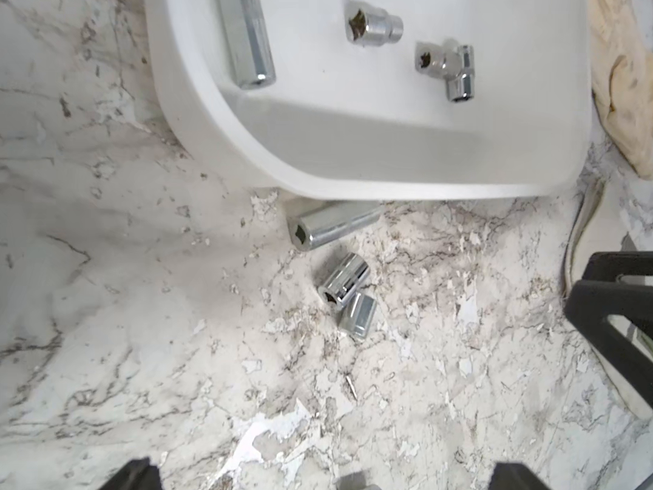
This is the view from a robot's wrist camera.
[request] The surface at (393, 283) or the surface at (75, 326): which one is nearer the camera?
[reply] surface at (75, 326)
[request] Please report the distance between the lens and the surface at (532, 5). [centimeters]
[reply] 26
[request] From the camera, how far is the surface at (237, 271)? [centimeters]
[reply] 18
